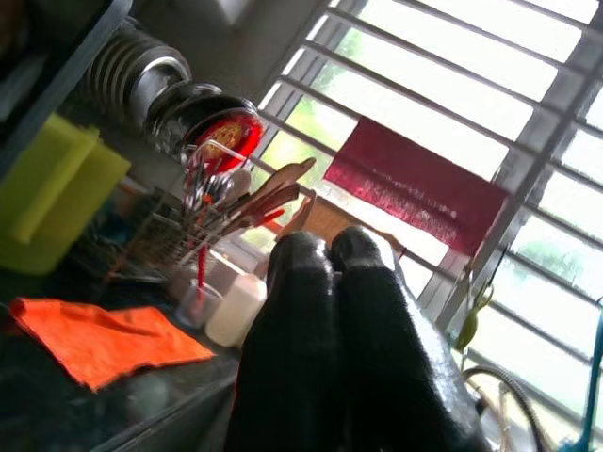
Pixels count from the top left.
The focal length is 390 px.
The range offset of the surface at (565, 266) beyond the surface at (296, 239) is 65.9 cm.
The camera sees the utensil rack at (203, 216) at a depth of 65.7 cm.
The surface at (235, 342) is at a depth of 76.2 cm.
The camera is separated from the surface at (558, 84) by 82.3 cm.
